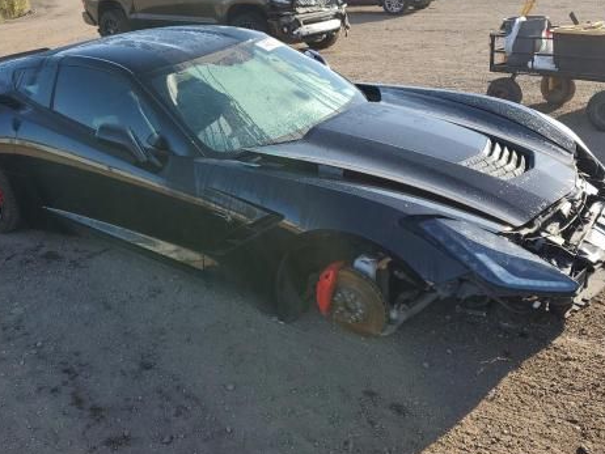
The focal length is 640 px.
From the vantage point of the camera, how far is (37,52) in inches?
186

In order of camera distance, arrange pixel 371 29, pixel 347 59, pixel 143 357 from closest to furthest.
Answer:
pixel 143 357 < pixel 347 59 < pixel 371 29

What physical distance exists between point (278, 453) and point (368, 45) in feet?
36.2

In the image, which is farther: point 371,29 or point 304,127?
point 371,29

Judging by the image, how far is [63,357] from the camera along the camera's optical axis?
3300mm

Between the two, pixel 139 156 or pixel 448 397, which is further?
pixel 139 156

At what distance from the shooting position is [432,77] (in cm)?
919

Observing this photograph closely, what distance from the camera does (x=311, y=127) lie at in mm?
3718

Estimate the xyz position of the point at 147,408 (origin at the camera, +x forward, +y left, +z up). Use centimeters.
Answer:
(292, 71, -82)

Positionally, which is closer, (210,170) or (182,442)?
(182,442)

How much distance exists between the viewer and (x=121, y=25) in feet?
41.4

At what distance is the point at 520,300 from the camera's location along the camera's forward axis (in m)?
2.70

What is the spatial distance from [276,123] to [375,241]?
1174mm

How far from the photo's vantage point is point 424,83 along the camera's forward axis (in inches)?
349

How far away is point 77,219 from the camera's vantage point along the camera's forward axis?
4.08 metres

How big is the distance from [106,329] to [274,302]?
989 mm

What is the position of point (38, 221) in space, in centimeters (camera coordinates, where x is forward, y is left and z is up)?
(441, 185, 4)

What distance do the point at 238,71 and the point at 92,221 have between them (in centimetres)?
132

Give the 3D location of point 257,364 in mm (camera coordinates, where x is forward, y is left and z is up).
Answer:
(3171, 223, -673)

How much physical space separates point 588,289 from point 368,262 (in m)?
0.96

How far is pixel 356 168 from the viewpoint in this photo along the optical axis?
3161mm

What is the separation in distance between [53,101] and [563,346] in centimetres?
334

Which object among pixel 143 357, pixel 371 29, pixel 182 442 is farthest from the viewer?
pixel 371 29
